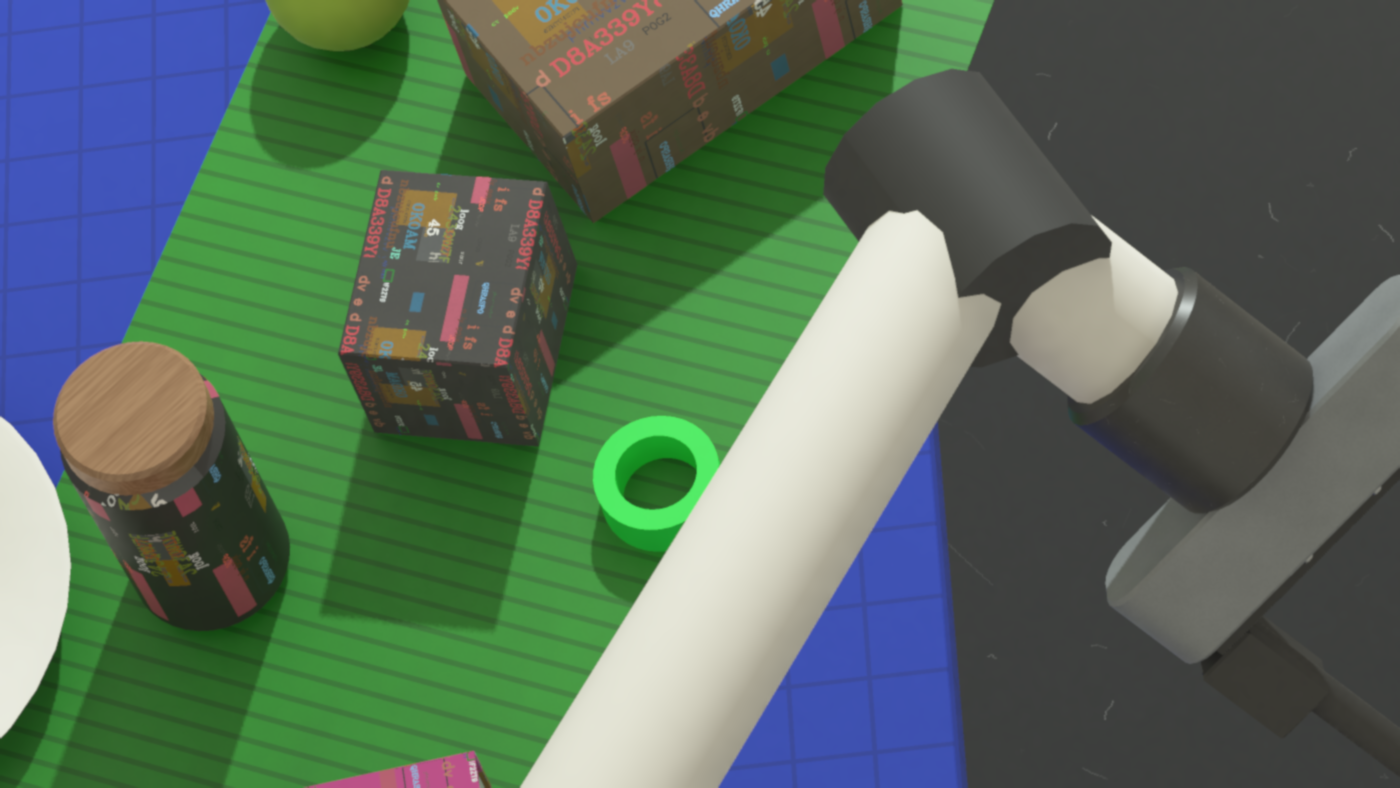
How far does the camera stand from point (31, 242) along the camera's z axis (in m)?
2.062

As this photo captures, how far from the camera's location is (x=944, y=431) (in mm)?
2931

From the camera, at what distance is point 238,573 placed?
1930mm

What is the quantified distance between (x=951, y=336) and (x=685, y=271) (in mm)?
385

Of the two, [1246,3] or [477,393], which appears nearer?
[477,393]

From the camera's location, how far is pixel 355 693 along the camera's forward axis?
1942 mm

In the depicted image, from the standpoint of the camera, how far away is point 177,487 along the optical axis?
186.6 centimetres

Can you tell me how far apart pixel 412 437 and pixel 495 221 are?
0.098m

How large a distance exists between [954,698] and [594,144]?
0.263m

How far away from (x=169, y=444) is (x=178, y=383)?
0.083 feet

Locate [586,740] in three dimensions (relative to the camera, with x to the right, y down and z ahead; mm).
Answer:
(-34, 105, 1541)

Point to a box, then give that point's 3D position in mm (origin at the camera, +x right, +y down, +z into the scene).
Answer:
[458, 307], at (-92, -33, 1937)

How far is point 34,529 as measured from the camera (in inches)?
77.92

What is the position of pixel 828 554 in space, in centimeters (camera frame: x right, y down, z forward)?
(4.0, 5.0, 158.9)

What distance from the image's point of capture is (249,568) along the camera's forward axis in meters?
1.933

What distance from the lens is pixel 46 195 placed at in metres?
2.071

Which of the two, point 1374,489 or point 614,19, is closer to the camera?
point 1374,489

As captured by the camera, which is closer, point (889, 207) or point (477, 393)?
point (889, 207)
